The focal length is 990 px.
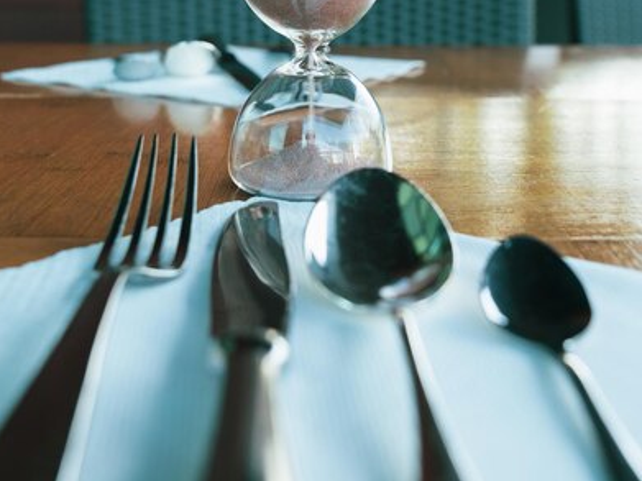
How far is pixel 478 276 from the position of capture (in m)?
0.34

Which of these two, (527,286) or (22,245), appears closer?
(527,286)

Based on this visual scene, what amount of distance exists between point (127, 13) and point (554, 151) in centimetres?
82

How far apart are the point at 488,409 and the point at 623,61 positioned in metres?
0.77

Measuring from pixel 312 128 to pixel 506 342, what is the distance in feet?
0.67

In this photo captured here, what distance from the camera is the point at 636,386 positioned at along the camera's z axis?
10.2 inches

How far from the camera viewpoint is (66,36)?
268 cm

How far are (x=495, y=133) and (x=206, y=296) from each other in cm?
34

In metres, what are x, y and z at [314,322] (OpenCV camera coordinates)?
(0.00, 0.02, 0.29)

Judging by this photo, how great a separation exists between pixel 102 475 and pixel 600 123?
0.50 metres

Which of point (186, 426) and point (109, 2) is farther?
point (109, 2)

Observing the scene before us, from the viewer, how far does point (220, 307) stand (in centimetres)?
28

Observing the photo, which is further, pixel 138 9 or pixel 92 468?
pixel 138 9

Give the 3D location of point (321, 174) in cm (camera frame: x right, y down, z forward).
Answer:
(0, -3, 44)

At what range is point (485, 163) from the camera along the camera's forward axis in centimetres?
53

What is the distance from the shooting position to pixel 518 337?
0.29 m

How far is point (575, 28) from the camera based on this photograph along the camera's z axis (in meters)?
1.32

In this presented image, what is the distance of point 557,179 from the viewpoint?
49 cm

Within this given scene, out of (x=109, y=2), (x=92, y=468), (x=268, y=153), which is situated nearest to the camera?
(x=92, y=468)

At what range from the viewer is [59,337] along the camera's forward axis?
11.1 inches

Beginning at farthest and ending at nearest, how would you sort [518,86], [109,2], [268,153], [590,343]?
[109,2], [518,86], [268,153], [590,343]

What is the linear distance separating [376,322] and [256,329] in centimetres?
6

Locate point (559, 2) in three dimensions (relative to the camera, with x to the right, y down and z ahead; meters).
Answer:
(0.44, -0.44, 1.83)
